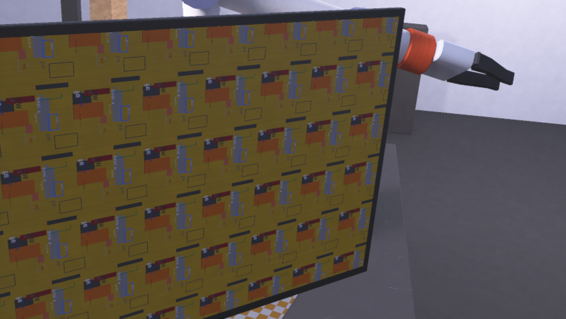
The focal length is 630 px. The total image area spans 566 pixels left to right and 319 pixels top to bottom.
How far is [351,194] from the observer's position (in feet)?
2.524

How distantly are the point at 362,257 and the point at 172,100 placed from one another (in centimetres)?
36.7

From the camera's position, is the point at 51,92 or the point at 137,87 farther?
the point at 137,87

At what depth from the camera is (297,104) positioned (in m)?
0.670

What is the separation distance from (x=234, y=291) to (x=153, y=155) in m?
0.209

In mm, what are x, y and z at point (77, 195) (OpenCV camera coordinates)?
(-186, 32, 567)

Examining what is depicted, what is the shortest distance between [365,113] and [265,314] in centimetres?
37.4

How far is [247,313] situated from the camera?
939 millimetres

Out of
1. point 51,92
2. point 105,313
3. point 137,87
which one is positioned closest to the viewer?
point 51,92

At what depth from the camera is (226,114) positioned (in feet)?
2.048

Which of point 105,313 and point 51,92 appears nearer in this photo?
point 51,92

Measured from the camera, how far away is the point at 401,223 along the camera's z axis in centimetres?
123.8

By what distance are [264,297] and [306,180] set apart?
0.504 feet

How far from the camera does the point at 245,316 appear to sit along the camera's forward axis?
0.932 metres

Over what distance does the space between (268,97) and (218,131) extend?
0.064m

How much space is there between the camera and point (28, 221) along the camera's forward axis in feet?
1.804

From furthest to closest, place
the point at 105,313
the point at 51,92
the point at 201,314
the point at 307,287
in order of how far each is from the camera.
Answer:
1. the point at 307,287
2. the point at 201,314
3. the point at 105,313
4. the point at 51,92

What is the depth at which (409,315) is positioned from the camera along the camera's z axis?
965mm

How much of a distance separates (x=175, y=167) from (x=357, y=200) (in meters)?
0.261

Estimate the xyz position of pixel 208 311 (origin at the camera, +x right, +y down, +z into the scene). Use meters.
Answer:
(-0.084, 0.172, 0.709)

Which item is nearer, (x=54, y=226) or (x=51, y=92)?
(x=51, y=92)

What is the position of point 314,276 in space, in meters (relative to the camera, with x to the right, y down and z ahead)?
(0.039, 0.146, 0.787)

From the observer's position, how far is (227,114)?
24.61 inches
